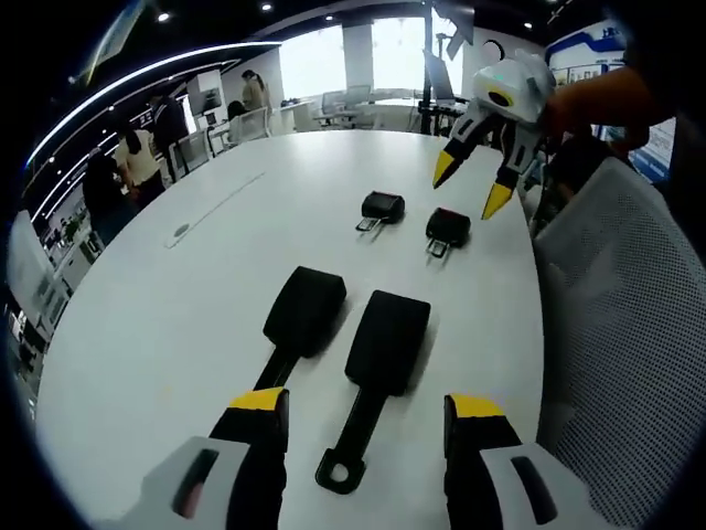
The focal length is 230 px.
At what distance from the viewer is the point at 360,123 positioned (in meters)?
2.54

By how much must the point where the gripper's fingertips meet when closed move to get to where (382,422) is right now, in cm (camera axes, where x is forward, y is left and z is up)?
(3.9, -1.0, -4.7)

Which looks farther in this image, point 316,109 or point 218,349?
point 316,109

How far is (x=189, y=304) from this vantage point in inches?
9.29

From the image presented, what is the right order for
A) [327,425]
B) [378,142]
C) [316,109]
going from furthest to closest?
[316,109] > [378,142] > [327,425]

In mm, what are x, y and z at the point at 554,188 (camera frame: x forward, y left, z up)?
(675, -786, 389)

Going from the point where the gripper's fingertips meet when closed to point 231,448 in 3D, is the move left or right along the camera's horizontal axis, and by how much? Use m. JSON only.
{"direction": "left", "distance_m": 0.048}

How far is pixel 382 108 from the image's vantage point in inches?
66.43

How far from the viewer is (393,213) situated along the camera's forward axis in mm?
303

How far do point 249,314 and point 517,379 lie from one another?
0.27 meters

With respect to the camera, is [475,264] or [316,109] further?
[316,109]

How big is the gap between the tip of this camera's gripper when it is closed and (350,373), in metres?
0.05

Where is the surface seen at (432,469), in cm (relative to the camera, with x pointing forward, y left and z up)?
(12.6, -5.0, -13.7)

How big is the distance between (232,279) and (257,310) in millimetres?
68

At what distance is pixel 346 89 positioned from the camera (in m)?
3.03

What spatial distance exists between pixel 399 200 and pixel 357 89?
4.15 metres

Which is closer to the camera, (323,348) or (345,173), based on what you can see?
(323,348)

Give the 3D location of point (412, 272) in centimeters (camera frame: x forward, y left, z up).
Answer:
(25.0, -5.2, 1.1)

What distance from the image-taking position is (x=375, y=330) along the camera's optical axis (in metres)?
0.17

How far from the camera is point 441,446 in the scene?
0.449ft

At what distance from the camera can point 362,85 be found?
2.98 m

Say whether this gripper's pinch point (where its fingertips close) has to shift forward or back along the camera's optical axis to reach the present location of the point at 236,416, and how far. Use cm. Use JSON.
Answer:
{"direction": "back", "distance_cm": 4.3}

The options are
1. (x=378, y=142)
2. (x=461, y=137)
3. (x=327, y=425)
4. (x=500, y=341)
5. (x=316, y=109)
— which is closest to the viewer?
(x=327, y=425)

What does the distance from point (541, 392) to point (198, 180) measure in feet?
2.97

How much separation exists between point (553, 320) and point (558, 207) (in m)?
0.81

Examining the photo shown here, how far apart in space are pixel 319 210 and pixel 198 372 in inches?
10.87

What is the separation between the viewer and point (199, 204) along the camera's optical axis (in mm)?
424
